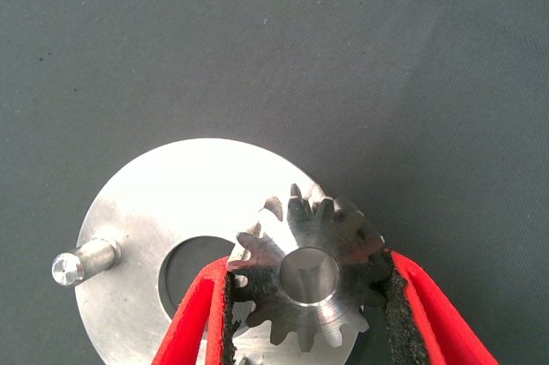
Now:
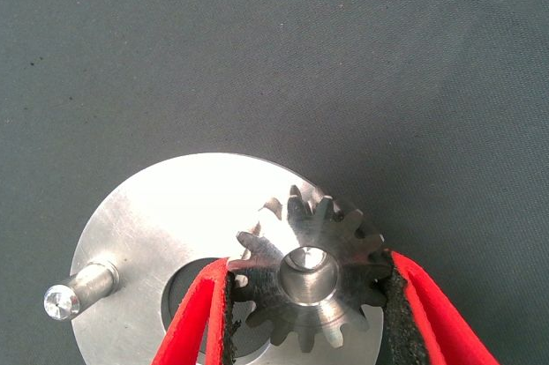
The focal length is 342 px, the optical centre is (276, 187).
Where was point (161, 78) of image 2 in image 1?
[157, 71]
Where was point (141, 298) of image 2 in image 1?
[139, 273]
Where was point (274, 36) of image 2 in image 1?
[259, 31]
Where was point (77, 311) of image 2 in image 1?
[81, 278]
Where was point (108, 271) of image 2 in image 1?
[110, 246]
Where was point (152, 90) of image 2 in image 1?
[149, 81]
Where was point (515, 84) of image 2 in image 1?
[480, 71]
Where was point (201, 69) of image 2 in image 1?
[193, 61]
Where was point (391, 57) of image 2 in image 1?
[365, 48]
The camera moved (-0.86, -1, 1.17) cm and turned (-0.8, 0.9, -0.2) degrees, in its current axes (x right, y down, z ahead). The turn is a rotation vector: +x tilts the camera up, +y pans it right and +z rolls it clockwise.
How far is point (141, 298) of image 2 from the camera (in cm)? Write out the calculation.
Same point in image 1: (139, 273)
Lens distortion: small
Without the rotation = (139, 273) rotated by (0.8, -0.9, 0.2) degrees = (133, 268)
Disparity in y = 268 − 298 = -30 px
Pixels from centre = 268 − 187 = 81 px
Depth = (focal length × move down − pixels from centre × move ahead) / disparity = (342 × (-1) − 81 × 1.17) / (-30) = (-342 − 94.77) / (-30) = -436.77 / (-30) = 14.6 cm
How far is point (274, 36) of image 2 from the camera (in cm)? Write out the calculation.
Same point in image 1: (259, 31)
Lens distortion: small
Without the rotation = (259, 31) rotated by (0.8, -0.9, 0.2) degrees = (254, 25)
Disparity in x = 254 − 274 = -20 px
Pixels from centre = 254 − 276 = -22 px
Depth = (focal length × move right − pixels from centre × move ahead) / disparity = (342 × (-0.86) − (-22) × 1.17) / (-20) = (-294.12 − (-25.74)) / (-20) = -268.38 / (-20) = 13.4 cm
